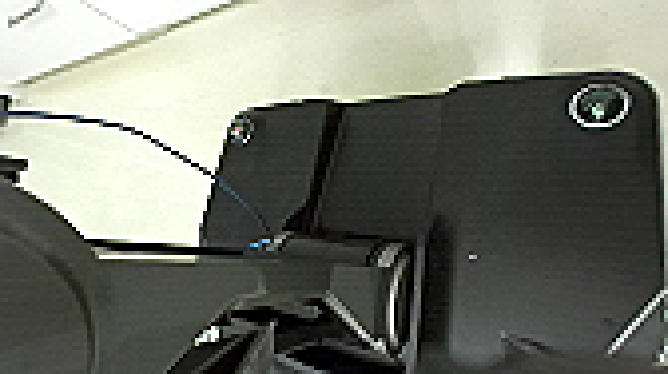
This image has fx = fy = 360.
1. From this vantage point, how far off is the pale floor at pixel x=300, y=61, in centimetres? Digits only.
99.7
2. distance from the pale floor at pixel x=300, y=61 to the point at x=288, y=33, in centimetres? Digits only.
11.2
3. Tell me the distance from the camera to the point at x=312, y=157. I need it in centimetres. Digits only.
58.1
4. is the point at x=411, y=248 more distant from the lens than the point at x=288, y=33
No
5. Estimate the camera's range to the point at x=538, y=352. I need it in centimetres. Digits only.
23.2
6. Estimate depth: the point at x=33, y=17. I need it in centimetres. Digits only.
123.2
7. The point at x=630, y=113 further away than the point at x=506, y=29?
No
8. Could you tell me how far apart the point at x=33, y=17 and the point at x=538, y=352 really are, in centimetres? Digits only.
168.0
